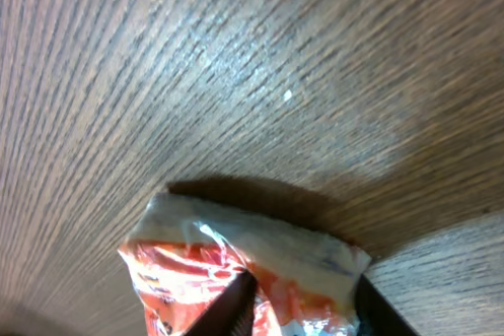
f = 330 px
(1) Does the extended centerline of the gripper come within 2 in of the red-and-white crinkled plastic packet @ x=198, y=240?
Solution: Yes
